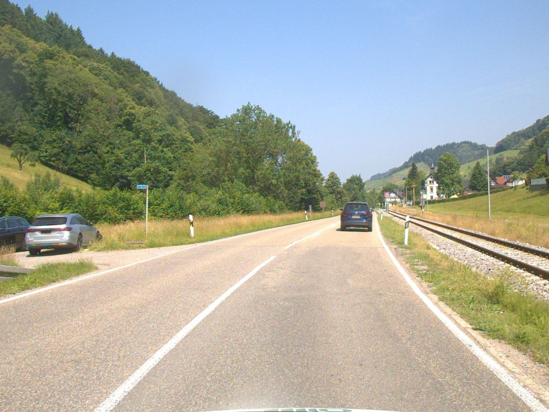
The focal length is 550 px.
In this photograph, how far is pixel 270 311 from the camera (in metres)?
8.33

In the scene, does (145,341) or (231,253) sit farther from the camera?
(231,253)

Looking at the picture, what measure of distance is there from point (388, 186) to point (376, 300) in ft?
185

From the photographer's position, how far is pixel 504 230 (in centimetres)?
3155

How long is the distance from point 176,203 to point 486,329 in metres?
55.4

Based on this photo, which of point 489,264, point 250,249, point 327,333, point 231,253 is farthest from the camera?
point 250,249

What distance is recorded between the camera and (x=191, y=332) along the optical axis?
6.84 metres

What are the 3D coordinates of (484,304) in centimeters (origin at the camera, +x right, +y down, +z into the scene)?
(322, 144, 848)

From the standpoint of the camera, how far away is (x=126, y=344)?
20.9 ft

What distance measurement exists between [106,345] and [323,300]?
415cm

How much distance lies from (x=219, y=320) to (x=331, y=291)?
10.2 ft

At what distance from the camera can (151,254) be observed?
729 inches

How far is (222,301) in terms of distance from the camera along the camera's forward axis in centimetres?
905

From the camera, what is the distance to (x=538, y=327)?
7.08m

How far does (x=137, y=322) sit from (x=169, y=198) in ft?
173

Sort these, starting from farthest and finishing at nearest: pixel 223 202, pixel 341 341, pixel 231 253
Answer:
pixel 223 202, pixel 231 253, pixel 341 341

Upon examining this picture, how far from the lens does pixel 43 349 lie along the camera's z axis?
5.97 m

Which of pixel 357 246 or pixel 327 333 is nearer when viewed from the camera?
pixel 327 333

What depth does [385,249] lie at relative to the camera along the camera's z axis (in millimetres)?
19288

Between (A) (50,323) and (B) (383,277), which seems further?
(B) (383,277)

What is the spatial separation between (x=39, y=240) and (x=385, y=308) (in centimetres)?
1607

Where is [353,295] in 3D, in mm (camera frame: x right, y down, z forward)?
(1389, 1505, 9736)

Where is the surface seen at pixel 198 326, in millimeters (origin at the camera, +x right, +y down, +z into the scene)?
(-982, 1478, 7161)
